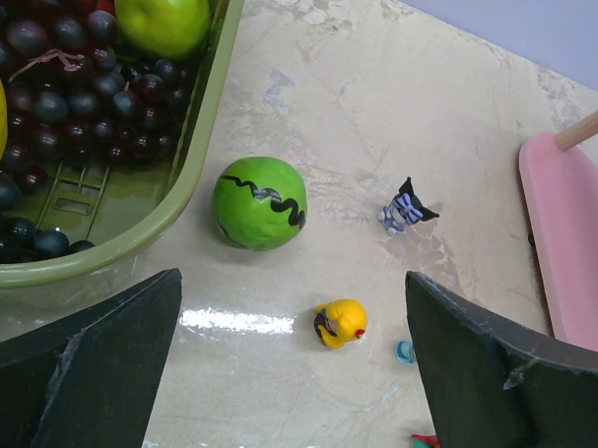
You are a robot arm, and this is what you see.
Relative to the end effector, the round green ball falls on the left.
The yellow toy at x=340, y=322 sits 17.7 cm from the gripper's fingertips.
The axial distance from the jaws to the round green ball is 12.6 cm.
